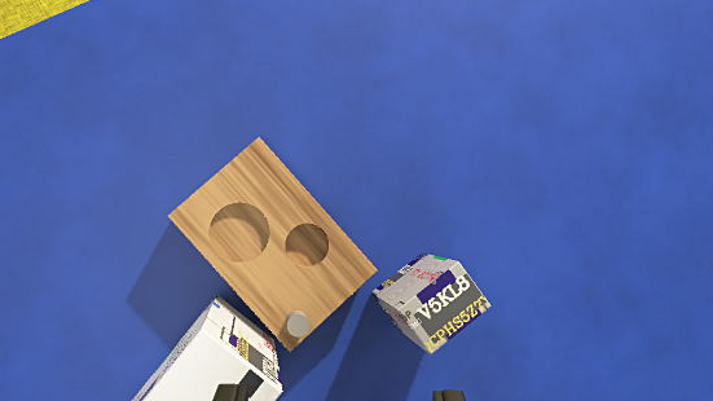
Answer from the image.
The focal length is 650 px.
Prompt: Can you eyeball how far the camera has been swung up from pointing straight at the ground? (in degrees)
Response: 9

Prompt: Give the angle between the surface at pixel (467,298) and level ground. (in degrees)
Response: 0

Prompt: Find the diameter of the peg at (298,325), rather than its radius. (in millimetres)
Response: 14

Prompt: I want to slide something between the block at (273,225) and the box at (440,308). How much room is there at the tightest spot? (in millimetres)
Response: 14

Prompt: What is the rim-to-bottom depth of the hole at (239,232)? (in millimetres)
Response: 6

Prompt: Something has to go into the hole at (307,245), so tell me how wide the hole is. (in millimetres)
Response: 28

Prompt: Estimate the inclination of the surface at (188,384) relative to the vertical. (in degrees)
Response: 90

